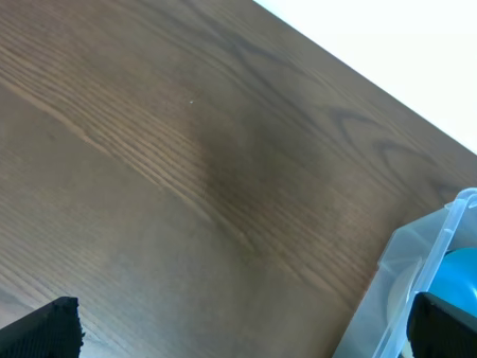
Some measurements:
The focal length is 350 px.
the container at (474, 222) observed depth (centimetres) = 40.6
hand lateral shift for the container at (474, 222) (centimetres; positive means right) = 28.3
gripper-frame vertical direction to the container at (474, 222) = down
